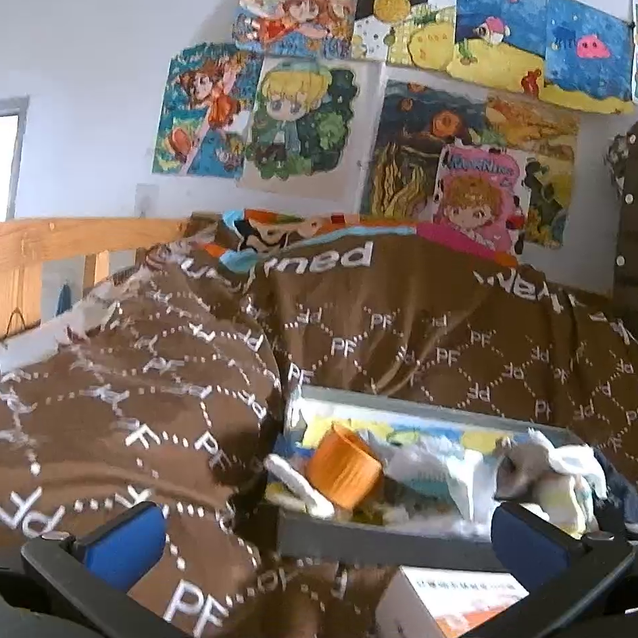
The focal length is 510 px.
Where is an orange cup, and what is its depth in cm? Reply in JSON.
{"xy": [342, 469], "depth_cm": 34.4}
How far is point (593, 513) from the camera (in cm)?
37.6
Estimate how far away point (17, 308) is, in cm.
50.8
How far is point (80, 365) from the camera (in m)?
0.409
